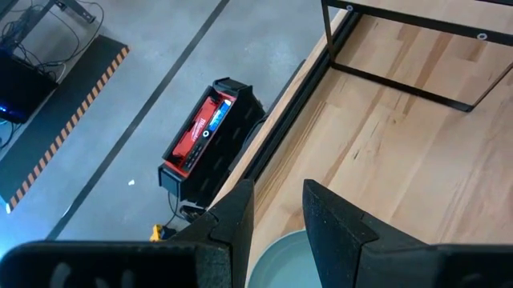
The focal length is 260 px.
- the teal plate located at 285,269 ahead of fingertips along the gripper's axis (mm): 175
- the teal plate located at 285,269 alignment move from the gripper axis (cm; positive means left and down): (-3, 22)
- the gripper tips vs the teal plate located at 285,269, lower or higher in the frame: higher
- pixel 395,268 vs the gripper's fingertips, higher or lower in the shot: lower
